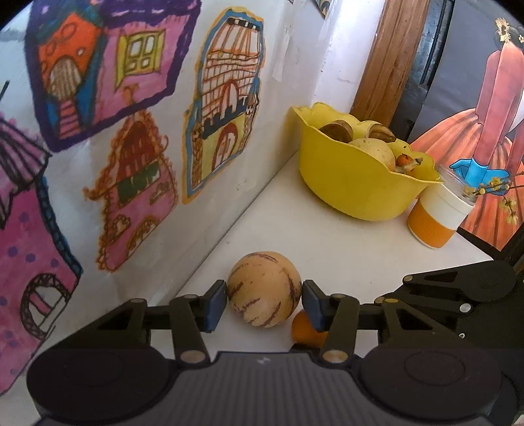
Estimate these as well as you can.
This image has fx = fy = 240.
Query: Could the gripper sweep through the whole left half of the photo and hit the house drawings?
Result: yes
Query: Suppose the house drawings is pushed on its right side, camera view. Does it slide toward the striped melon?
Result: no
Query: Treating the image as a 2D array with row 0 at the bottom, is the house drawings in a lower-numbered row than the striped melon?
Result: no
Query: Using a depth slice that isolates whichever of the house drawings and the striped melon is nearer, would the slice exclude the striped melon?
Result: yes
